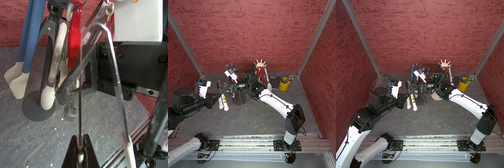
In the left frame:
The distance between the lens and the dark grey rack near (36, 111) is 17 inches.
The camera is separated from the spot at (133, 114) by 27 inches.
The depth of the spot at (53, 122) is 18 inches.
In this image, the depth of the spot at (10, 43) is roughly 22 inches.
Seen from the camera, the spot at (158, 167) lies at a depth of 22 inches.
